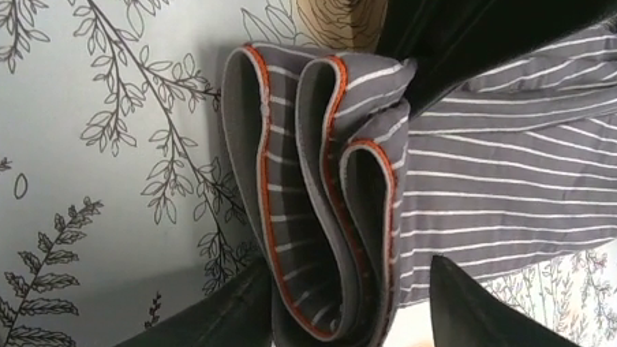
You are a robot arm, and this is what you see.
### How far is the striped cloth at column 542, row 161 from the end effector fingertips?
approximately 4.2 inches

